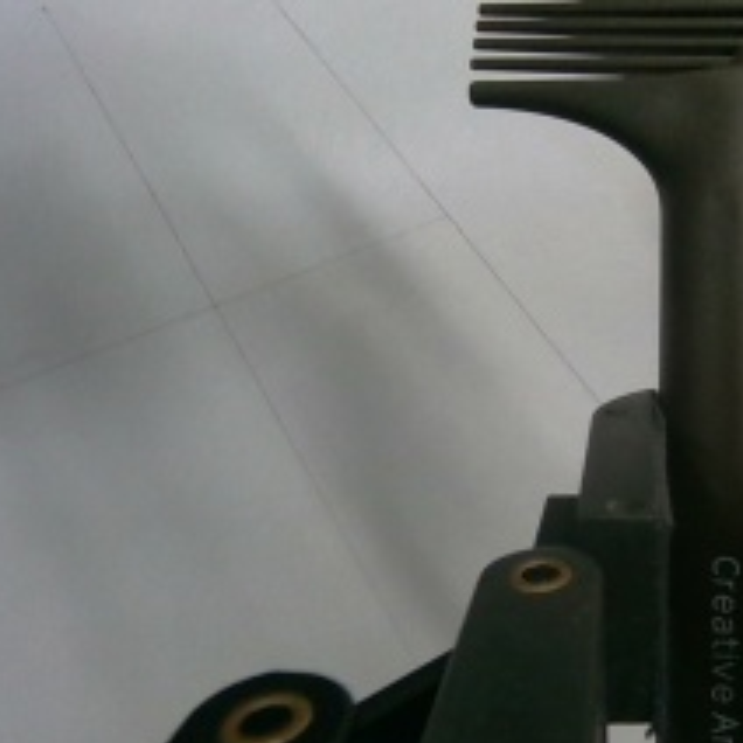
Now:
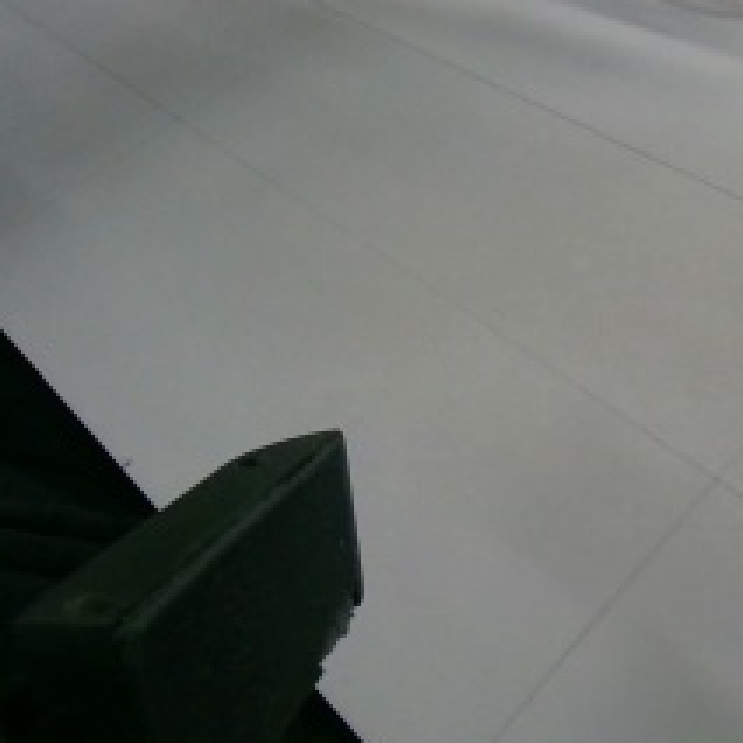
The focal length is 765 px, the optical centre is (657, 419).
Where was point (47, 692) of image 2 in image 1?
on the gripper
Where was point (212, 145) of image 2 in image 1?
[242, 366]
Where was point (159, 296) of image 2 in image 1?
[103, 603]
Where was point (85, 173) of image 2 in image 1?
[75, 348]
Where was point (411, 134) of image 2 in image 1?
[490, 451]
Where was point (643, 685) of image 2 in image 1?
out of view
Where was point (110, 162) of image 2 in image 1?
[110, 343]
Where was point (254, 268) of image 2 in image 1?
[239, 602]
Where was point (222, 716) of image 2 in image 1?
on the gripper
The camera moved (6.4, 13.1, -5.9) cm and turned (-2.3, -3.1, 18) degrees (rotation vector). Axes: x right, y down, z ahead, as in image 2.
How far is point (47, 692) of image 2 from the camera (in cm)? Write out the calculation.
Match in image 1: it moves with the camera, so can't triangulate
Estimated depth ≈ 5.5 cm
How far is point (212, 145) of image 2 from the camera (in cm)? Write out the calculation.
Match in image 1: (242, 366)
Lens distortion: small
With the camera's turn undone = (242, 366) rotated by (2.3, 3.1, -18) degrees = (293, 459)
Shift in y = 459 − 145 = 314 px
Pixels from centre = 459 − 419 = 40 px
Depth = (focal length × move down − pixels from centre × move ahead) ÷ shift = (765 × 13.1 − 40 × (-5.9)) ÷ 314 = (10021.5 − (-236)) ÷ 314 = 10257.5 ÷ 314 = 32.7 cm
